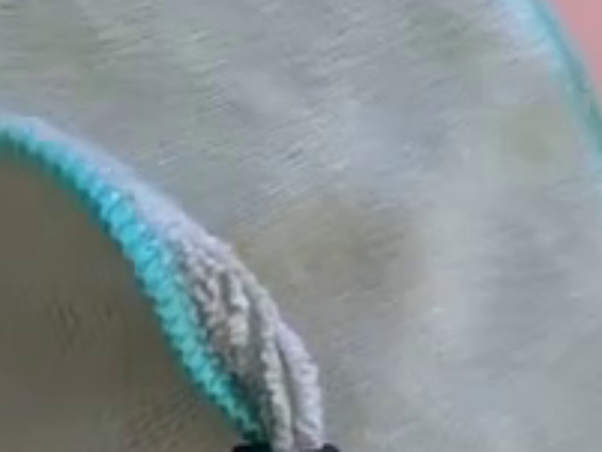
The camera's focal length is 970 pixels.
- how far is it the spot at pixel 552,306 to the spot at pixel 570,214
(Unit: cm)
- 1.9 centimetres
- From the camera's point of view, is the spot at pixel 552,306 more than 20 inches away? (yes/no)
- No
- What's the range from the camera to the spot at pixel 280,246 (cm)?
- 18.6 centimetres
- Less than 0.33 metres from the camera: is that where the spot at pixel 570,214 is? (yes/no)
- Yes
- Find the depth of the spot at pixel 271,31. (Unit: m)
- 0.195 metres
